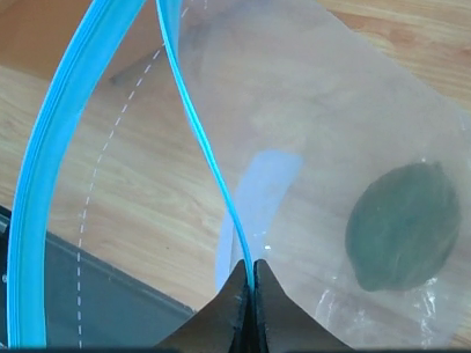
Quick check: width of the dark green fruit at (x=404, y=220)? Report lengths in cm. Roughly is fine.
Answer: 8cm
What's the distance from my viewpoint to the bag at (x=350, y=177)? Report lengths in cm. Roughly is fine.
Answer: 34cm
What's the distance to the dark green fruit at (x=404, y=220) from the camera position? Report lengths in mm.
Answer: 318mm
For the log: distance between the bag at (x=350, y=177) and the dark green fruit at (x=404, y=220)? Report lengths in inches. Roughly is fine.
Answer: 2in
